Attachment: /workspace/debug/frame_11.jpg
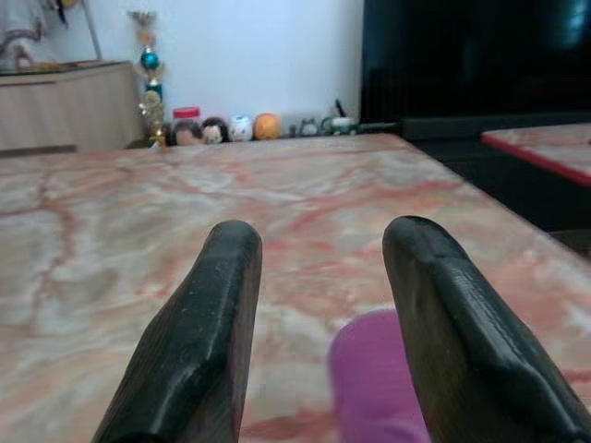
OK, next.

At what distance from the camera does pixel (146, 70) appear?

approximately 54.5 inches

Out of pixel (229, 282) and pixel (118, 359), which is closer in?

pixel (229, 282)

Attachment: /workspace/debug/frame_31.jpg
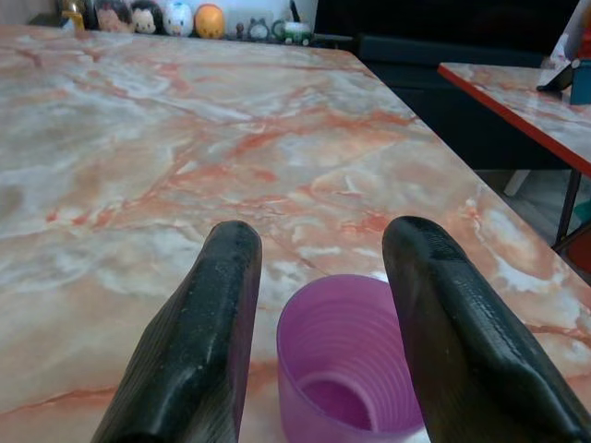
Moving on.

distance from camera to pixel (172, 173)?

approximately 15.0 inches

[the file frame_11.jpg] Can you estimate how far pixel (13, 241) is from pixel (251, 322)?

approximately 20.7 inches

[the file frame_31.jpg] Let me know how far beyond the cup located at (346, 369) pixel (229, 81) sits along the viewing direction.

approximately 14.9 inches

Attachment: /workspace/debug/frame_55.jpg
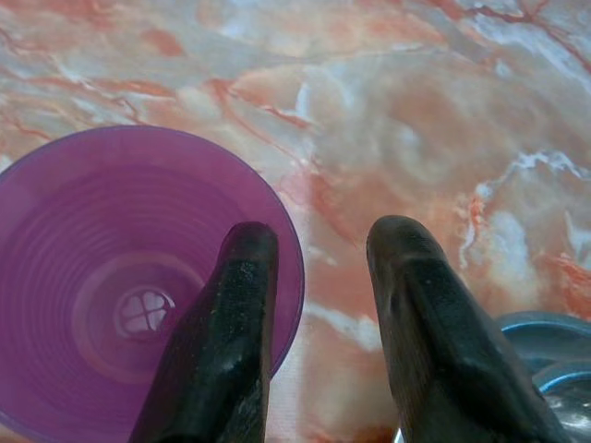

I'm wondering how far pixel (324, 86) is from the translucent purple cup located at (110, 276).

approximately 7.1 inches

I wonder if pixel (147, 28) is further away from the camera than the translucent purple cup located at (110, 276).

yep

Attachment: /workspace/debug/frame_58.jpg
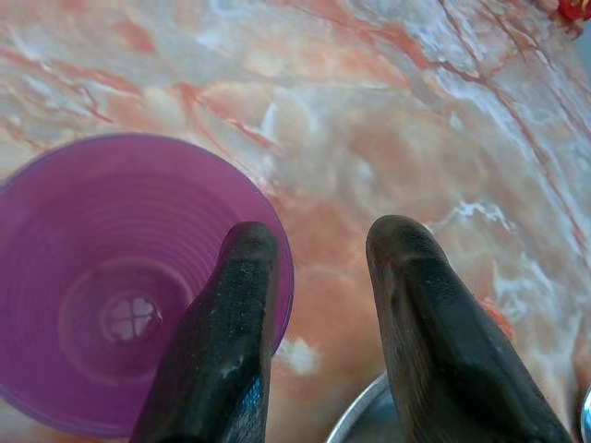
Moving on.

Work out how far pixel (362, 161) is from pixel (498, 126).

approximately 8.4 inches

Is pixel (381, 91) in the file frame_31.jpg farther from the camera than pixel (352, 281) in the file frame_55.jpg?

yep

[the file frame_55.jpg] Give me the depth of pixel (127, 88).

approximately 8.1 inches

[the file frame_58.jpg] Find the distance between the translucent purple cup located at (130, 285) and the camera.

approximately 6.0 inches

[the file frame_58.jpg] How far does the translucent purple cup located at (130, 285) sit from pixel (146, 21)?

approximately 6.7 inches

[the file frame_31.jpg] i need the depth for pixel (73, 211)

approximately 12.5 inches

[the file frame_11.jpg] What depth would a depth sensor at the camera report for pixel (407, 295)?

approximately 3.5 inches

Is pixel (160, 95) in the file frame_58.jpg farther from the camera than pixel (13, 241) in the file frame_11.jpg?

nope

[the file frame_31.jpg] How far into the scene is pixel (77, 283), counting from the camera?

approximately 10.3 inches

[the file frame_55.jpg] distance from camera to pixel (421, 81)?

approximately 11.1 inches

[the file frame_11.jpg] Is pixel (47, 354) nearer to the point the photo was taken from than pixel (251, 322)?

nope

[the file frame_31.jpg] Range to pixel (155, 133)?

approximately 17.3 inches

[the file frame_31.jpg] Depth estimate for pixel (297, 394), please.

approximately 5.4 inches

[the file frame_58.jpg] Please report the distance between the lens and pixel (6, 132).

approximately 6.5 inches

